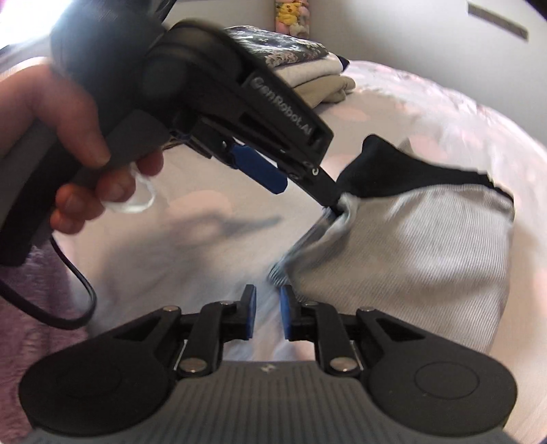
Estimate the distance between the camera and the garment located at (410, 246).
18.3cm
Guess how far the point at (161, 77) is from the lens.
7.2cm
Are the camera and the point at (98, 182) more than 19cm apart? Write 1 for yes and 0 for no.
0
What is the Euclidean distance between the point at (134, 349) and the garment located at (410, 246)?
19.7cm
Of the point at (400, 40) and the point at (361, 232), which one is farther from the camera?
the point at (400, 40)
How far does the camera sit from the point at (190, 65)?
6.5cm
